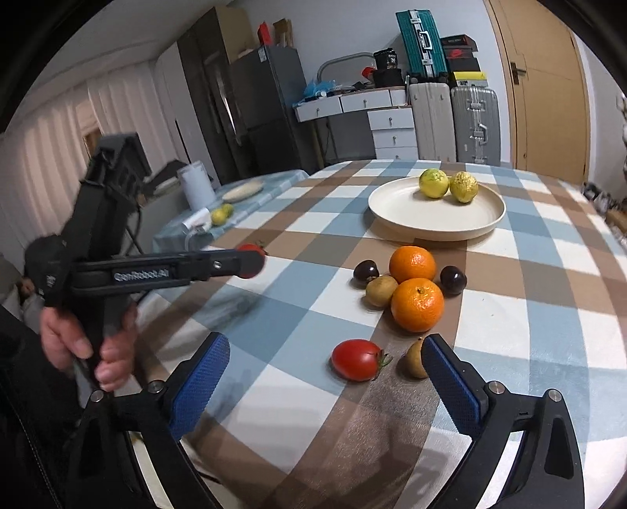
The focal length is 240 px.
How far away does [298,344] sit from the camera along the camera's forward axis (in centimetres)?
21.1

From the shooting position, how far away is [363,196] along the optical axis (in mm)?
460

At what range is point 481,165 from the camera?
50.8 cm

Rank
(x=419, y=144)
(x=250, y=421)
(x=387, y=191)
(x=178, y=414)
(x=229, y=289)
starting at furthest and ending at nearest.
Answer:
1. (x=419, y=144)
2. (x=387, y=191)
3. (x=229, y=289)
4. (x=250, y=421)
5. (x=178, y=414)

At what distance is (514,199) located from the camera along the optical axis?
33.5cm

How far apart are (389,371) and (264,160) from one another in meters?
2.86

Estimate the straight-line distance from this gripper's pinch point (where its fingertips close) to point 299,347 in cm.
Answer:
8.9

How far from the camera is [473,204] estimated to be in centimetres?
34.0

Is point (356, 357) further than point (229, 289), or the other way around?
point (229, 289)

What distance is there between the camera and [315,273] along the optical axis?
0.962 feet

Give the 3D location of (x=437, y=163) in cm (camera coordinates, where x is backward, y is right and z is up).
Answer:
(-56.4, 31.4, 29.7)

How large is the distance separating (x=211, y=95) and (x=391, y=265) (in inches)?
132.45

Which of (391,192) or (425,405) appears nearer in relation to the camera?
(425,405)

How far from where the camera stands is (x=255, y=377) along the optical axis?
0.623ft

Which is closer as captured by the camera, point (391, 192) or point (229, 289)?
point (229, 289)

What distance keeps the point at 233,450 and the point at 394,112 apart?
2187mm

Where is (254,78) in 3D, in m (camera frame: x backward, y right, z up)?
(-1.857, -0.745, 2.047)

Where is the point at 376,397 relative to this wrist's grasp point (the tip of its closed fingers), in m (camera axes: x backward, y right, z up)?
(-0.027, 0.037, -0.056)

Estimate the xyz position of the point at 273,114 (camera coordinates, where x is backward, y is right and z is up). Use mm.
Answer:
(-2085, -532, 1628)

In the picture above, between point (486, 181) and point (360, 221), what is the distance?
333mm

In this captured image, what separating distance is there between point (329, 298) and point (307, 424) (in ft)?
0.44

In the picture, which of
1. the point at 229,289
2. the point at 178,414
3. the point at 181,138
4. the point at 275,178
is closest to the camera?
the point at 178,414

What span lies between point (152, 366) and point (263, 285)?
0.600 feet

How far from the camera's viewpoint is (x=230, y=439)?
0.473 feet

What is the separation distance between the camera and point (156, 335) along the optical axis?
0.871 ft

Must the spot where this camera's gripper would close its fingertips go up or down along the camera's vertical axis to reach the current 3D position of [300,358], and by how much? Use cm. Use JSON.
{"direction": "down", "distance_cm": 4.0}

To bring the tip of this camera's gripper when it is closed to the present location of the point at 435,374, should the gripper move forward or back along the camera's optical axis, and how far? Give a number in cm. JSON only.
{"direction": "back", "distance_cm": 3.5}
